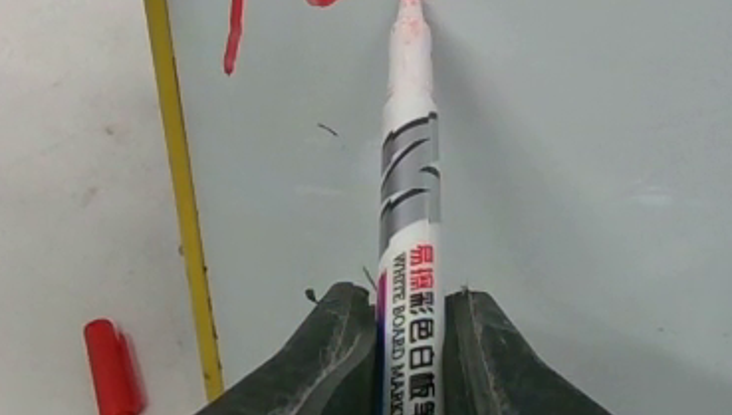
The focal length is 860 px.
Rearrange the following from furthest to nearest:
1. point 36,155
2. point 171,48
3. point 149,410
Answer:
point 36,155, point 149,410, point 171,48

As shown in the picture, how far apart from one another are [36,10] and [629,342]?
35.9cm

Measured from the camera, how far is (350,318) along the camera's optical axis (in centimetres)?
12.2

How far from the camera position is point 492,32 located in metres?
0.17

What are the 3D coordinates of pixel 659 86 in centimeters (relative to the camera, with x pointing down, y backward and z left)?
(-2.3, -16.0, -5.6)

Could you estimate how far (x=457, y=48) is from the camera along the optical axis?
174mm

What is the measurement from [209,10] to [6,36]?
0.28 metres

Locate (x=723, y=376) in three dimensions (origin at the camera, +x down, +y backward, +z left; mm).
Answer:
(36, -180, -77)

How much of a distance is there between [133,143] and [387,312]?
276mm

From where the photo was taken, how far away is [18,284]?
36.3 centimetres

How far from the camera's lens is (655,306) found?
0.590 ft

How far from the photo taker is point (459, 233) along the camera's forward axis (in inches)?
7.59

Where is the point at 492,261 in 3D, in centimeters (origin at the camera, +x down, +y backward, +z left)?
(1.2, -19.2, -2.9)

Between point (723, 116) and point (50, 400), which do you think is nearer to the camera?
point (723, 116)

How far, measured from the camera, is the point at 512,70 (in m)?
0.17

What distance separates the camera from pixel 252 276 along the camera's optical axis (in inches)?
8.81

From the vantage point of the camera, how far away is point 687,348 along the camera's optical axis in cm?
18.1

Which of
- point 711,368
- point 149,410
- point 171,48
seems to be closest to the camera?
point 711,368

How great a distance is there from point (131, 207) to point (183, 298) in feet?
0.17

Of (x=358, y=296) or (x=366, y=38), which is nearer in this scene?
(x=358, y=296)

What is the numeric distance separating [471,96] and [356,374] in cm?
9.0

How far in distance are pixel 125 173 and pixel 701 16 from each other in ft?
0.90

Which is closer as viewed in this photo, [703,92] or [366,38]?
[703,92]
